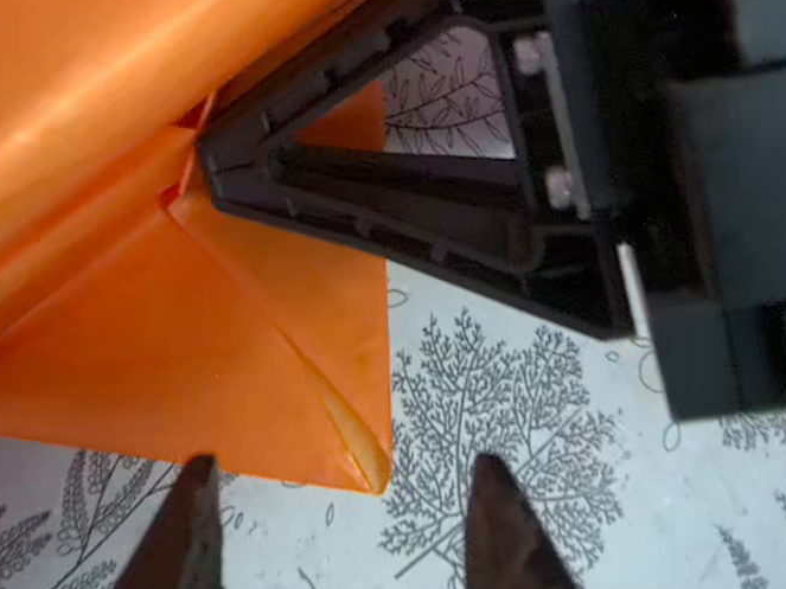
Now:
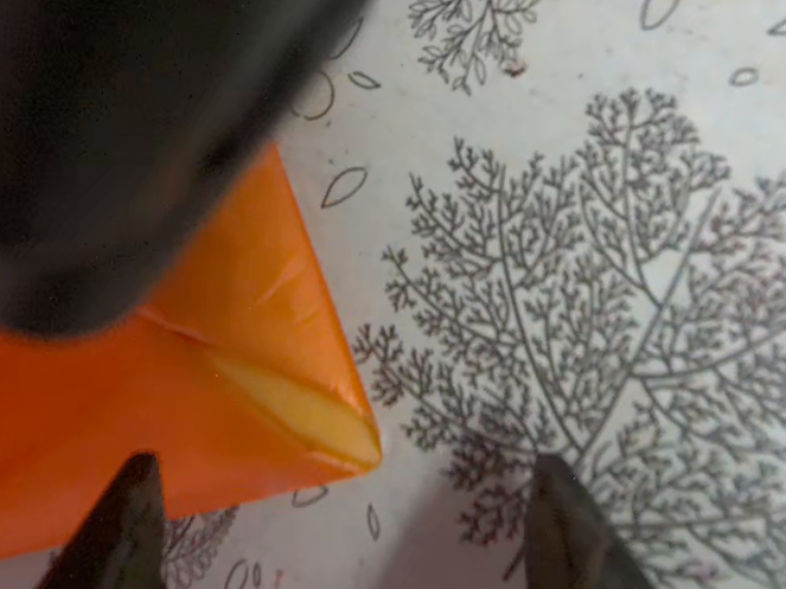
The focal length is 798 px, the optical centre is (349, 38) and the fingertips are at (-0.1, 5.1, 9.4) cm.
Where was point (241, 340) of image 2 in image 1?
[328, 370]
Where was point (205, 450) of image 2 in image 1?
[257, 431]
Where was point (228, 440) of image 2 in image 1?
[275, 430]
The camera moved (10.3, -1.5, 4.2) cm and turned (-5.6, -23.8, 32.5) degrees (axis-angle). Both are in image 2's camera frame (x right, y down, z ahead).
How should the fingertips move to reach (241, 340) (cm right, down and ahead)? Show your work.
Match in image 1: (328, 370)
Lens distortion: small
Without the rotation = (328, 370) rotated by (5.6, 23.8, -32.5) degrees = (838, 178)
Shift in x = 838 - 241 = 597 px
Pixels from centre = 838 - 349 = 489 px
Depth = (focal length × move right - pixels from centre × move ahead) / shift = (798 × 10.3 - 489 × 4.2) / 597 = (8219.4 - 2053.8) / 597 = 6165.6 / 597 = 10.3 cm
Right of the camera ≈ -1.4 cm
Down from the camera ≈ 3.6 cm
Offset = (right, down, depth) - fingertips = (-1.4, 3.6, 10.3) - (-0.1, 5.1, 9.4) = (-1.3, -1.5, 0.9) cm
If I closed now, would that point be between the fingertips? maybe
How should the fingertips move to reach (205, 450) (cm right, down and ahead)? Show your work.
Match in image 1: (257, 431)
Lens distortion: small
Without the rotation = (257, 431) rotated by (5.6, 23.8, -32.5) degrees = (797, 265)
Shift in x = 797 - 205 = 592 px
Pixels from centre = 797 - 349 = 448 px
Depth = (focal length × move right - pixels from centre × move ahead) / shift = (798 × 10.3 - 448 × 4.2) / 592 = (8219.4 - 1881.6) / 592 = 6337.8 / 592 = 10.7 cm
Right of the camera ≈ -1.9 cm
Down from the camera ≈ 5.1 cm
Offset = (right, down, depth) - fingertips = (-1.9, 5.1, 10.7) - (-0.1, 5.1, 9.4) = (-1.8, 0.0, 1.3) cm
If I closed now, would that point be between the fingertips? maybe
